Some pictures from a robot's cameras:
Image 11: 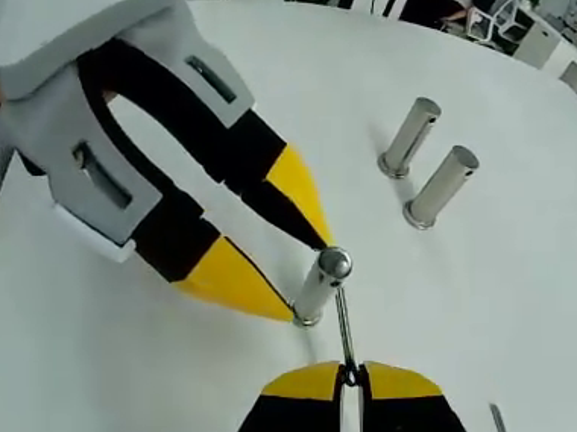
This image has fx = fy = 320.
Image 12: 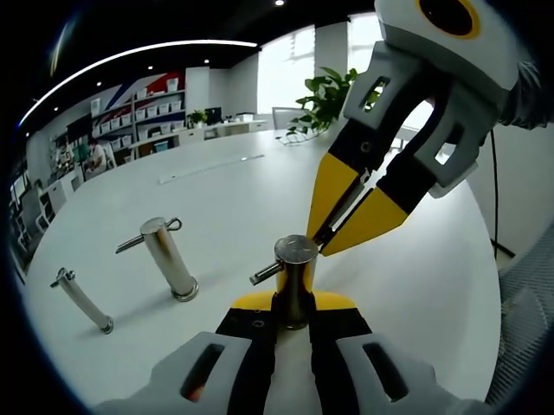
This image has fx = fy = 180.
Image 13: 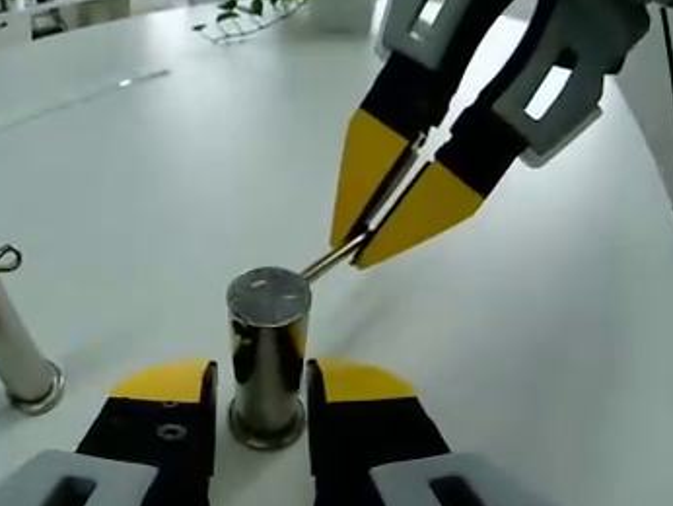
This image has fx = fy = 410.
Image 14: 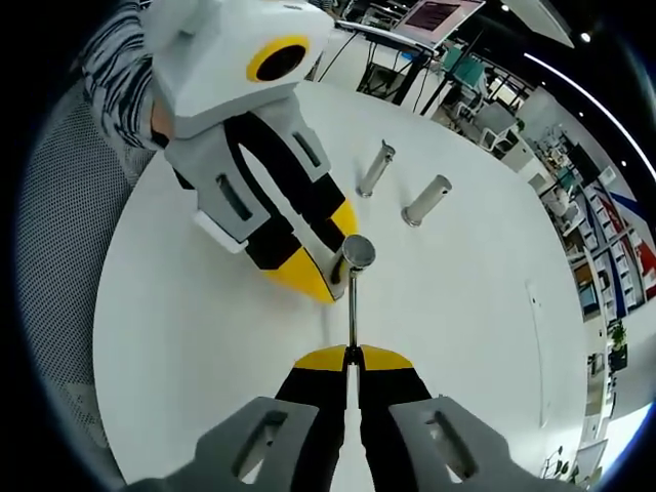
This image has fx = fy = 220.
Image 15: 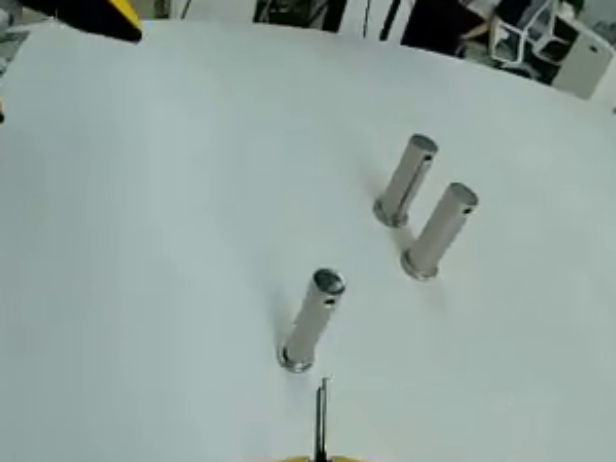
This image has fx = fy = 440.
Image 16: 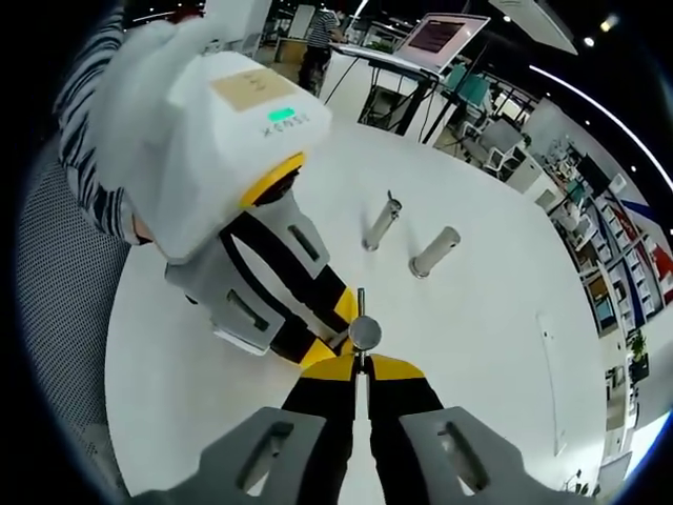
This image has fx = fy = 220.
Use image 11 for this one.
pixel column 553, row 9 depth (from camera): 297.4 centimeters
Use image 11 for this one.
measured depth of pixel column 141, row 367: 13.6 centimeters
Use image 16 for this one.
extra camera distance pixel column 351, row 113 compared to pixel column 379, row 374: 152.9 centimeters
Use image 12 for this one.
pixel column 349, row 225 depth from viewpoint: 8.6 centimeters
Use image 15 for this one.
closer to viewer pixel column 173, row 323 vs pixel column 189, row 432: pixel column 189, row 432
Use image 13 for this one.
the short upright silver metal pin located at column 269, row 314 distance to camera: 9.0 centimeters
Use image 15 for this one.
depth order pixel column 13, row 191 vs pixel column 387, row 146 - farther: pixel column 387, row 146
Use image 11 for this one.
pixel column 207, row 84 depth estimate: 11.4 centimeters
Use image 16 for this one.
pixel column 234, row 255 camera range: 9.8 centimeters
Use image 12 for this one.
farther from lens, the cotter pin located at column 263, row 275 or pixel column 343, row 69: pixel column 343, row 69
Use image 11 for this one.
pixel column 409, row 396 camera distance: 7.7 centimeters
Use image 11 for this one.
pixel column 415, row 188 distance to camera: 23.5 centimeters
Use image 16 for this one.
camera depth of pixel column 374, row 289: 21.0 centimeters
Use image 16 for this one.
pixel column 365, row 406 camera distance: 14.6 centimeters
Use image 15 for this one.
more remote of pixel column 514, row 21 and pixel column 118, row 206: pixel column 514, row 21
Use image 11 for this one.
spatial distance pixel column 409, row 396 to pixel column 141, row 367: 12.6 centimeters
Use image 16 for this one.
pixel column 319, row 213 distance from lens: 24.1 centimeters
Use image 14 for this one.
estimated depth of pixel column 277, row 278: 11.4 centimeters
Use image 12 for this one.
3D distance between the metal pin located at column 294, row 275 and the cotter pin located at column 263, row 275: 1.5 centimeters
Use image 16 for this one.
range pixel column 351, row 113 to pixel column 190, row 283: 198.1 centimeters
